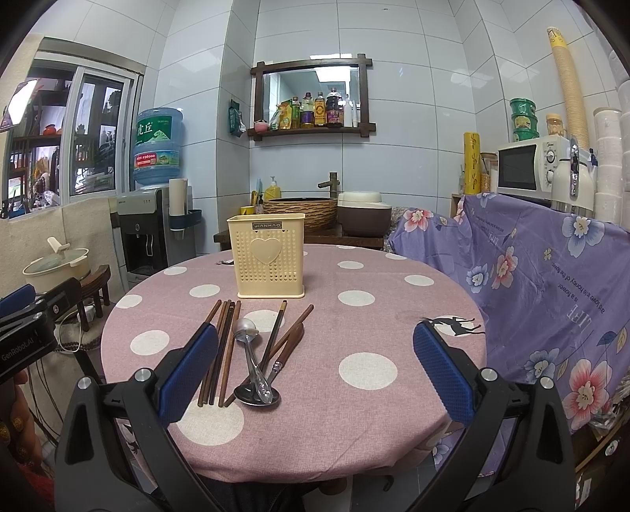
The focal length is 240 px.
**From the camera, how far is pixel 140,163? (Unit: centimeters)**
The depth of pixel 140,163 is 87.5 cm.

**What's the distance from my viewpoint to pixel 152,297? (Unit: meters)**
The range from the camera to pixel 152,297 is 0.443 m.

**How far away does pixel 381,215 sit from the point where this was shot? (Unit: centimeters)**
Pixel 381,215 appears at a camera distance of 95.7 cm.

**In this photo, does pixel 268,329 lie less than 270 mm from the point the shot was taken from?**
No

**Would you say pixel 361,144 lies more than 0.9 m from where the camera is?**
Yes

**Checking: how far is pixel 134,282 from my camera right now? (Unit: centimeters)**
The camera sees pixel 134,282 at a depth of 101.2 cm.

